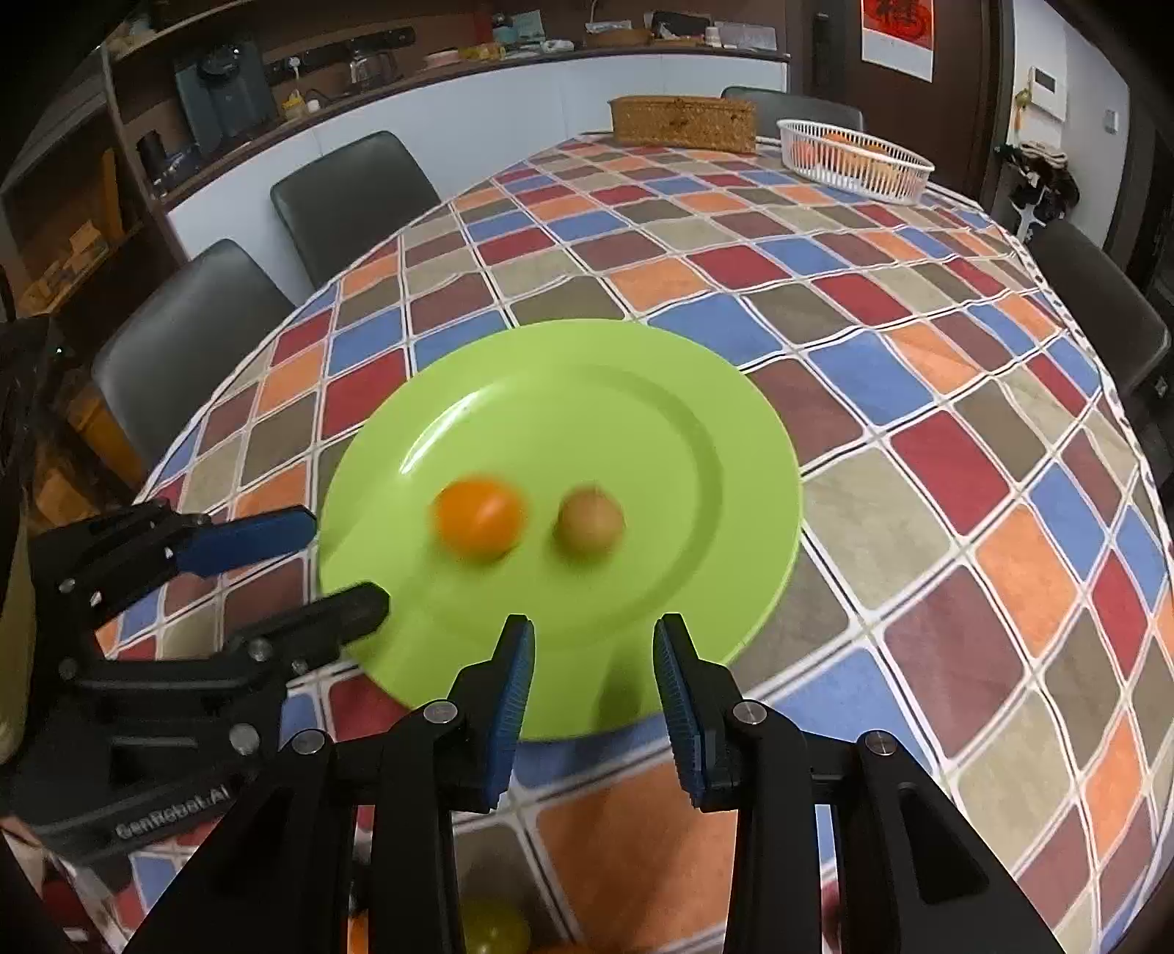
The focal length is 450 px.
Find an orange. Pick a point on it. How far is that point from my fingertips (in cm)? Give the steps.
Where the fingertips would meet: at (597, 630), depth ~ 12.9 cm
Orange: at (478, 514), depth ~ 16.5 cm
Forward = object depth - fingertip depth = 16.5 - 12.9 = 3.6 cm
Right of the fingertips ~ -4.4 cm
Down from the fingertips ~ -3.3 cm
Straight-line distance = sqrt(forward**2 + right**2 + down**2) = sqrt(3.6**2 + (-4.4)**2 + (-3.3)**2) = 6.6 cm
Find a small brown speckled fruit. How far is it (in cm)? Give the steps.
Pixel: (588, 528)
Edge pixels: (566, 551), (610, 496)
Apparent size = sqrt((610 - 566)**2 + (551 - 496)**2) = 70 px
Real size ~ 2.7 cm
Depth = focal length * real size / apparent size = 450 * 2.7 / 70 = 17.4 cm
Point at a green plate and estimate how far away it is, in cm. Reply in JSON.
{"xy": [629, 409], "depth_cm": 22.5}
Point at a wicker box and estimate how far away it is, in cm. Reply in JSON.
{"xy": [642, 120], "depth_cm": 56.9}
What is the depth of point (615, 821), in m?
0.129
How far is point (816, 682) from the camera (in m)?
0.147
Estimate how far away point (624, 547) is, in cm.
18.3
